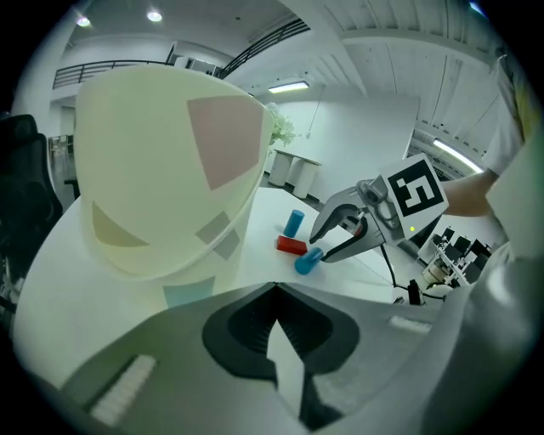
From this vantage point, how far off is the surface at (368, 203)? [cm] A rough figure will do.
16 cm
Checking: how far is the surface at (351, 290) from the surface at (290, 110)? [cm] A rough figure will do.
365 cm
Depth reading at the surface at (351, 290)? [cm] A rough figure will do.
20 cm
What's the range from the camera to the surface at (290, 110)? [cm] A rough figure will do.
254 cm
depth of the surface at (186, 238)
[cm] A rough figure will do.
7 cm
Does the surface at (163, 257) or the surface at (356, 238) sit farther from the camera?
the surface at (356, 238)
